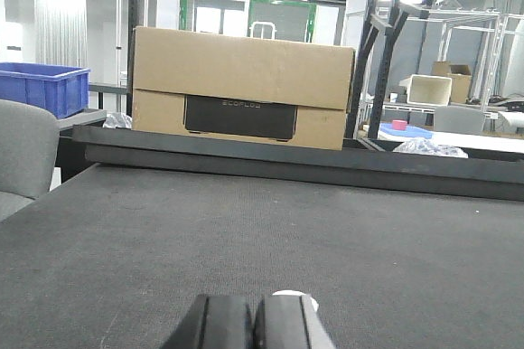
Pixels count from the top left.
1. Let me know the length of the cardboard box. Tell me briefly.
Looks like 0.456 m.
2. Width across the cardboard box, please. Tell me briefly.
It measures about 0.215 m.
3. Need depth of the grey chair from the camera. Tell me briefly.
Somewhere near 1.168 m.
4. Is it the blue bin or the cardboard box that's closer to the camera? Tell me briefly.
Going with the cardboard box.
